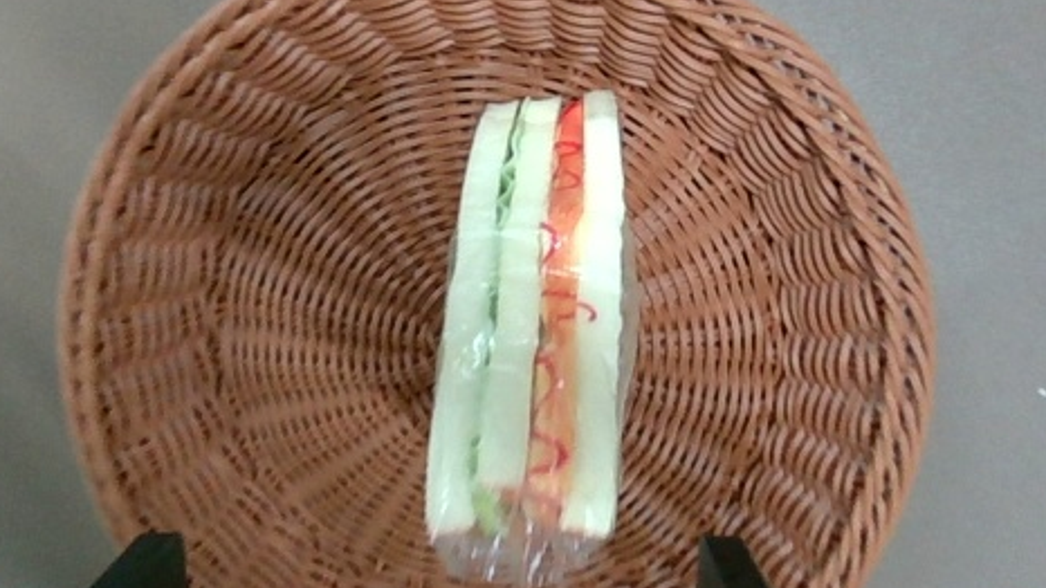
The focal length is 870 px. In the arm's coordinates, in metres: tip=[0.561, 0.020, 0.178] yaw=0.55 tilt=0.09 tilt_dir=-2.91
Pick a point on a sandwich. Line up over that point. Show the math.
Sandwich: at (535, 340)
Where the gripper would land: (483, 445)
Gap right in the picture ≈ 0.012 m
Gap up in the picture ≈ 0.023 m
Picture right, in the arm's axes = (cos(yaw), sin(yaw)) = (cos(0.55), sin(0.55)) = (0.853, 0.523)
Picture up, in the arm's axes = (-sin(yaw), cos(yaw)) = (-0.523, 0.853)
Move = gap right × picture right + gap up × picture up = 0.012 × (0.853, 0.523) + 0.023 × (-0.523, 0.853) = (-0.002, 0.026) m
Target = tip + move = (0.561, 0.020) + (-0.002, 0.026) = (0.559, 0.046) m
Length of the move = √((-0.002)² + 0.026²) = 0.026 m
Lined up before moving (within 0.02 m)? 0.026 ≥ 0.02, so no
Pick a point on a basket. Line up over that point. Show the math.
Basket: at (241, 261)
Where the gripper would land: (483, 445)
Gap right in the picture ≈ -0.106 m
Gap up in the picture ≈ 0.033 m
Picture right, in the arm's axes = (cos(yaw), sin(yaw)) = (cos(0.55), sin(0.55)) = (0.853, 0.523)
Picture up, in the arm's axes = (-sin(yaw), cos(yaw)) = (-0.523, 0.853)
Move = gap right × picture right + gap up × picture up = -0.106 × (0.853, 0.523) + 0.033 × (-0.523, 0.853) = (-0.108, -0.027) m
Target = tip + move = (0.561, 0.020) + (-0.108, -0.027) = (0.453, -0.007) m
Length of the move = √((-0.108)² + (-0.027)²) = 0.111 m
Lined up before moving (within 0.02 m)? 0.111 ≥ 0.02, so no
